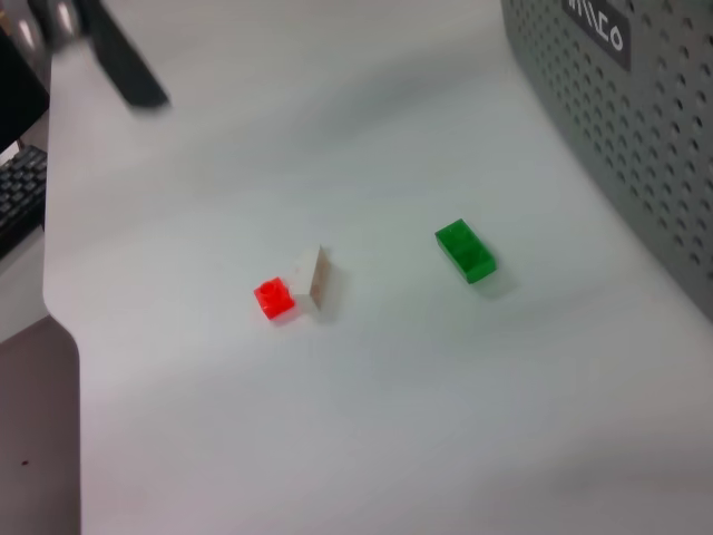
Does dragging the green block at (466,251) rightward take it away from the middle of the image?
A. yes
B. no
A. yes
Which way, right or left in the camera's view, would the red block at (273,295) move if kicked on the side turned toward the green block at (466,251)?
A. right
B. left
B. left
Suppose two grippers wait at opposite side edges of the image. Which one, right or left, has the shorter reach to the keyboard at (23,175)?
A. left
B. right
A. left
